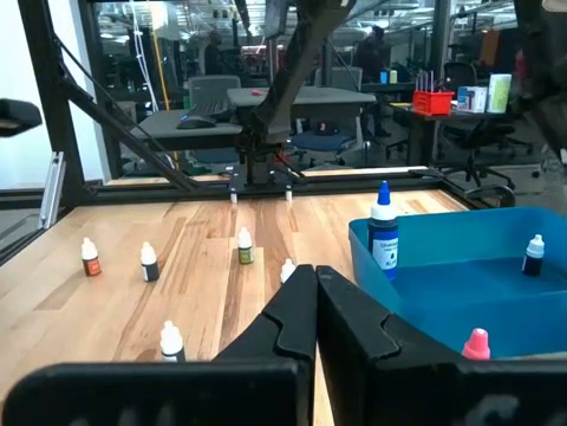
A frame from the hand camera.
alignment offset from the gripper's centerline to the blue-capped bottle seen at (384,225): 10.9 centimetres to the right and 10.5 centimetres down
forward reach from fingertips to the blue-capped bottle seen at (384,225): 30.0 centimetres
